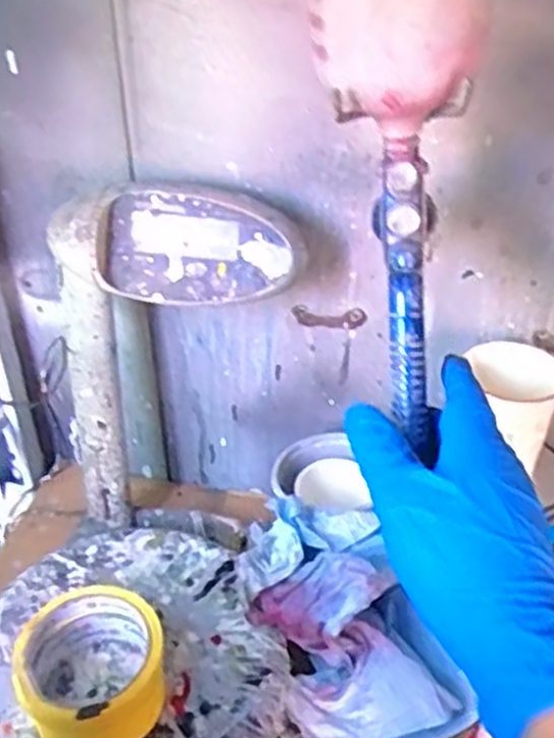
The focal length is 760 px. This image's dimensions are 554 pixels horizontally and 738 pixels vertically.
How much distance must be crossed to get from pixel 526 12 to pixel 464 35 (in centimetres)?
13.6

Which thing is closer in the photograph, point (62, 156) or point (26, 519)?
point (62, 156)

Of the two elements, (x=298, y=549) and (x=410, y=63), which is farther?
(x=298, y=549)

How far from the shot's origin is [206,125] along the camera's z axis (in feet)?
1.78

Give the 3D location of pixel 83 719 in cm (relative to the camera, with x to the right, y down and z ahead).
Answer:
(-11.3, 20.3, 45.7)

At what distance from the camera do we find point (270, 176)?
0.56 m

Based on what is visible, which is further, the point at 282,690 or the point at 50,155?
the point at 50,155

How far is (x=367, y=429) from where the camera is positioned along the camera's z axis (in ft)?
1.15

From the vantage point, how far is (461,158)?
0.52m

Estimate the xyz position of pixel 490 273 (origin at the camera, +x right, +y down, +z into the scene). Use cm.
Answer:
(15.8, -7.2, 56.9)

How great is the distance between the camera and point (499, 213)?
0.54 m

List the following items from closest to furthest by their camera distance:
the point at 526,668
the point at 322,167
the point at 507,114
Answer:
the point at 526,668, the point at 507,114, the point at 322,167

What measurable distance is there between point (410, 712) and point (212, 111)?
17.55 inches

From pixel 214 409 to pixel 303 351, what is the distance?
11.6cm

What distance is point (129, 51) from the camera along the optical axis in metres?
0.51

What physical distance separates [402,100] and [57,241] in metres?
0.29

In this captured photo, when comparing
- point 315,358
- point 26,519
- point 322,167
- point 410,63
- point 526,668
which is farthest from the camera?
point 26,519

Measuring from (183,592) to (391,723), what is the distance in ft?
0.56

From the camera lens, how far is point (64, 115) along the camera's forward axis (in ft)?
1.88

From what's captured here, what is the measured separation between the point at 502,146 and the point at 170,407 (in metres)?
0.38

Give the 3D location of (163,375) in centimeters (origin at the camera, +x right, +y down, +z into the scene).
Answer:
(-10.5, 0.5, 70.5)

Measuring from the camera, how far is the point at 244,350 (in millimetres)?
656

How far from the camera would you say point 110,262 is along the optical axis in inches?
21.30
